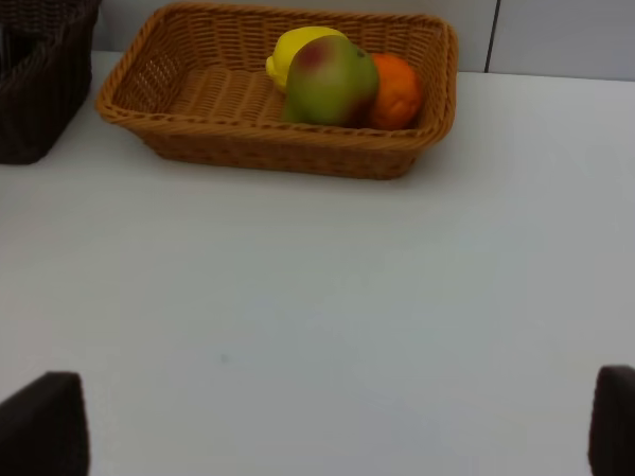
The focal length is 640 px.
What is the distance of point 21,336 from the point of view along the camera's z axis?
468 mm

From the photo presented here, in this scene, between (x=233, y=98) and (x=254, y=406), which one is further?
(x=233, y=98)

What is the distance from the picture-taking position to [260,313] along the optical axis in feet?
1.564

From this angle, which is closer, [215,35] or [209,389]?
[209,389]

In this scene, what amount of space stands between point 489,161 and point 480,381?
22.9 cm

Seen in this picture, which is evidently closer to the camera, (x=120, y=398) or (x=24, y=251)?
(x=120, y=398)

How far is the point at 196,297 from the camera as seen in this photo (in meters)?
0.488

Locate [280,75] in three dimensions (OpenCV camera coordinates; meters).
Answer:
(-0.035, -0.153, 0.611)

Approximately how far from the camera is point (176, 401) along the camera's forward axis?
429 millimetres

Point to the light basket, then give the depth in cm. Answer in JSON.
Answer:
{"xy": [271, 152], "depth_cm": 55.5}

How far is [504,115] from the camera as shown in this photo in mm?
633

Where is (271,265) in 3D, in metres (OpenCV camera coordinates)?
(-0.036, 0.022, 0.508)

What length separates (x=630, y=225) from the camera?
20.85 inches

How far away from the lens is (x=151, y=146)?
57.4 centimetres

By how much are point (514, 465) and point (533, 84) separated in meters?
0.416

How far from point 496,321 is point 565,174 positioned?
0.596ft

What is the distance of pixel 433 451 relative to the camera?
402 millimetres

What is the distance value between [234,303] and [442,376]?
0.160 metres
